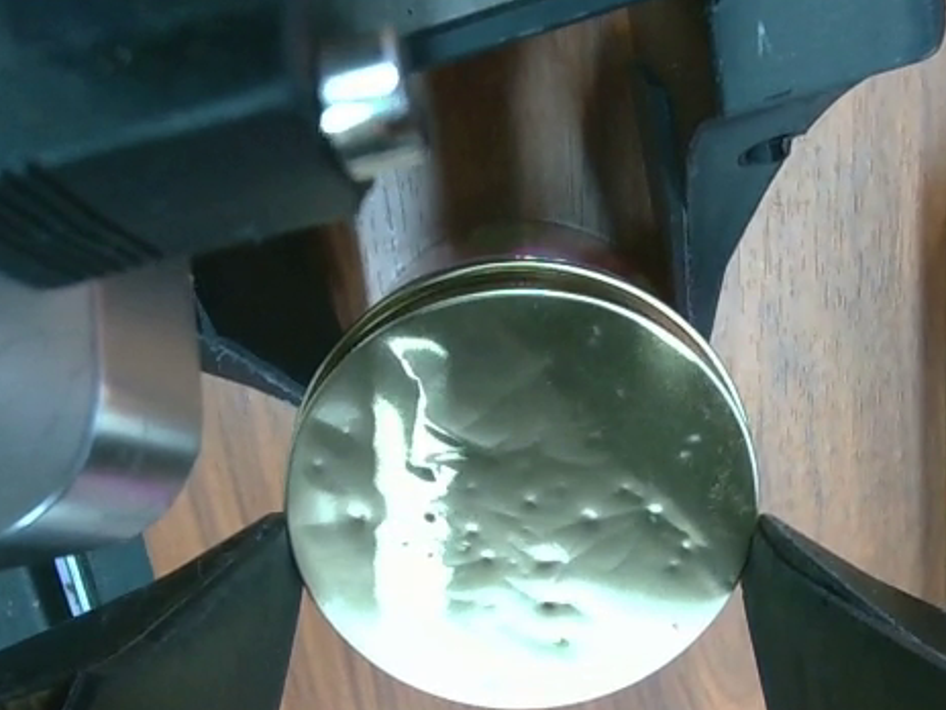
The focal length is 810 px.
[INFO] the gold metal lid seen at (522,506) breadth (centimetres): 7.8
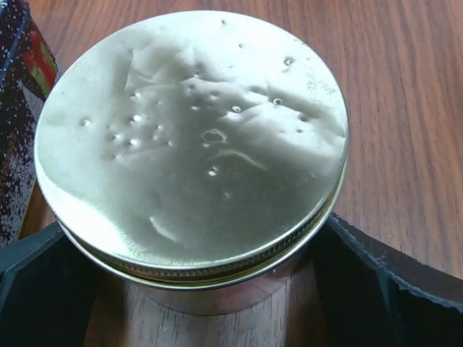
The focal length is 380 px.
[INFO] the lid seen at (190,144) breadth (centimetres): 7.8
